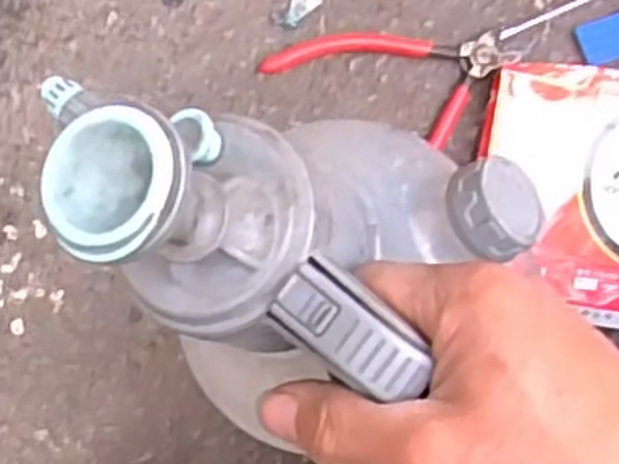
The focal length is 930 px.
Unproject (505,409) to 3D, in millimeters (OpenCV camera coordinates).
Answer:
(53, 48, 247)

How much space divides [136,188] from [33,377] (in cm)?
36.5

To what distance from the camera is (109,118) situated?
0.764 feet

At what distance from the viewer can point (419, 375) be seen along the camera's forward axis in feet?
0.874

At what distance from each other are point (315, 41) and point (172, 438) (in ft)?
0.834

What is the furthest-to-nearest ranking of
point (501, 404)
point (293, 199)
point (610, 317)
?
point (610, 317) > point (293, 199) > point (501, 404)

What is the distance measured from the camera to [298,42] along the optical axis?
57.1 cm

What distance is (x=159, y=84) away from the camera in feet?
1.869

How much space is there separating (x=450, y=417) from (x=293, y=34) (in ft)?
1.205

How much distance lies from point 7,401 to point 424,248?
1.047 feet

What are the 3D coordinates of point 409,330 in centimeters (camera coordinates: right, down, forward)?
(3.0, 2.9, 27.2)

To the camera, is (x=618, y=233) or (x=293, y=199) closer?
(x=293, y=199)

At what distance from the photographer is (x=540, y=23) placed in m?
0.572

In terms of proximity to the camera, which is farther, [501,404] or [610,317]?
[610,317]

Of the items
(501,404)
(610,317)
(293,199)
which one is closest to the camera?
(501,404)

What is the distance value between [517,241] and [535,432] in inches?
4.36

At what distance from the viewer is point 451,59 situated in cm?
56.9

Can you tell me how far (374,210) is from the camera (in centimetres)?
34.3

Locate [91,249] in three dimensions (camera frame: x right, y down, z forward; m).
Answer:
(-0.053, 0.005, 0.228)

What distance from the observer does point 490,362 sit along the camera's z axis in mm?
253

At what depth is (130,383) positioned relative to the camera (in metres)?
0.557

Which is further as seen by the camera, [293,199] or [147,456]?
[147,456]

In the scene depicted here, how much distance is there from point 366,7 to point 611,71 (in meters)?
0.154
